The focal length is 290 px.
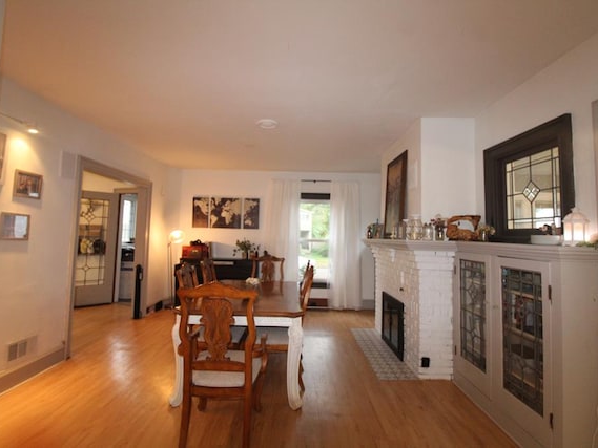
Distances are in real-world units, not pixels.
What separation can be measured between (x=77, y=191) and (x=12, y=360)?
1661mm

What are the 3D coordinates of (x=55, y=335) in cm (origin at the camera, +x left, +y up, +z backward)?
(246, -112, -292)

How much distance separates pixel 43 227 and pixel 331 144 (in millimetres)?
3309

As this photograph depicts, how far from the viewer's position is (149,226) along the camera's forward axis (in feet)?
15.3

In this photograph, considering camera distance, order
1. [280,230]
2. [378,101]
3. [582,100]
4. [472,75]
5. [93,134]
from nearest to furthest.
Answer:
[582,100] < [472,75] < [378,101] < [93,134] < [280,230]

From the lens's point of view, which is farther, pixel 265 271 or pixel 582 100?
pixel 265 271

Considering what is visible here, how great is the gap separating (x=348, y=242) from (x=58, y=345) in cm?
432

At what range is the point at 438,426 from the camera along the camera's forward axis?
207 cm

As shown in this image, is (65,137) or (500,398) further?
(65,137)

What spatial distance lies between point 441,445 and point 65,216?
384 cm

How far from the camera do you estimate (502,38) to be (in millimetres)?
1818

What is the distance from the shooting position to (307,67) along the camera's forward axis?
215 centimetres

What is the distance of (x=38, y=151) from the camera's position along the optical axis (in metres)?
2.69

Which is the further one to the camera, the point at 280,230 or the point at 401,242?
the point at 280,230

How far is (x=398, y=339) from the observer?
3.20 m

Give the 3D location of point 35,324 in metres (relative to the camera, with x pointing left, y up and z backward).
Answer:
(2.46, -0.94, -2.70)

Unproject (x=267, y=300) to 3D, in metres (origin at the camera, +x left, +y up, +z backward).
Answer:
(0.27, -0.67, -2.54)

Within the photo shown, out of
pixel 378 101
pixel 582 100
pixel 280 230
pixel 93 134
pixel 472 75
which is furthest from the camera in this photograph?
pixel 280 230

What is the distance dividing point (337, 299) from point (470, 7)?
4614 mm

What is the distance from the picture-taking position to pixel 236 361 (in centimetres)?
181

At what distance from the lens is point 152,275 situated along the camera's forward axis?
4.85 m

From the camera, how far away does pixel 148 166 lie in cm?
466

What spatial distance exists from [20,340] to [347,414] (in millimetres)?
2875
